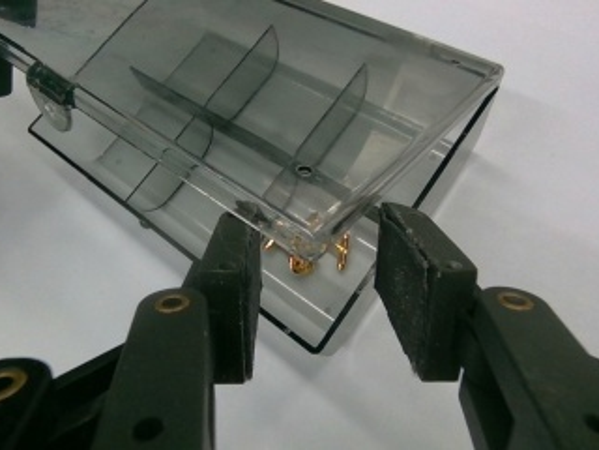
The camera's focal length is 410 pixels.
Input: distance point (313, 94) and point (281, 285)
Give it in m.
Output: The distance is about 0.107 m.
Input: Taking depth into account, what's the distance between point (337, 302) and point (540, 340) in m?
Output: I get 0.120 m.
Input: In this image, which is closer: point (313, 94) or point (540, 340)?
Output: point (540, 340)
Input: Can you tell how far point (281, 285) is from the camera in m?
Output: The depth is 0.187 m.
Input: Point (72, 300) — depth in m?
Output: Depth: 0.212 m.
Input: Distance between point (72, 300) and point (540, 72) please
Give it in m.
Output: Around 0.267 m.
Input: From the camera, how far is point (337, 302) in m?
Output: Somewhere near 0.179 m.
